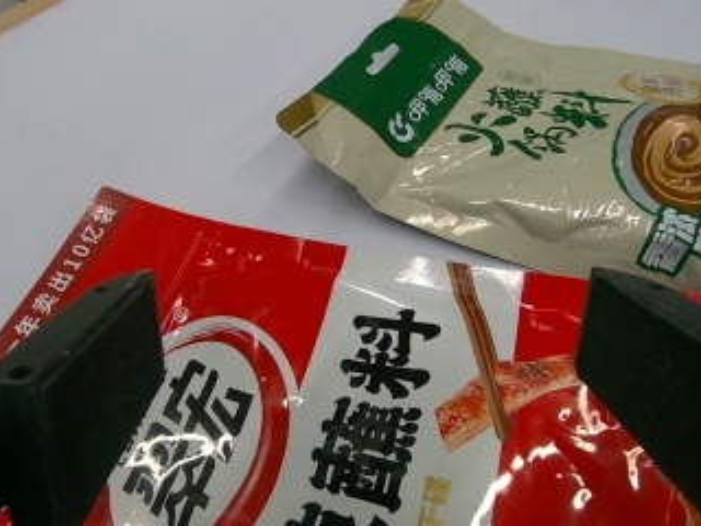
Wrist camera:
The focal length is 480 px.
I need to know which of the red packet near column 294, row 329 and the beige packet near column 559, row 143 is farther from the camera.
The beige packet.
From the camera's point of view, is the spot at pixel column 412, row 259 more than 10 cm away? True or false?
True.
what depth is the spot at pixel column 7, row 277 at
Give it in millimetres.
179 mm.
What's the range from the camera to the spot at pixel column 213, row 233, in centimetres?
17.5 cm.
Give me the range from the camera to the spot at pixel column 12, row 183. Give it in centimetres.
21.1 cm.
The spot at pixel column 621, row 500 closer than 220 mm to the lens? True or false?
True.
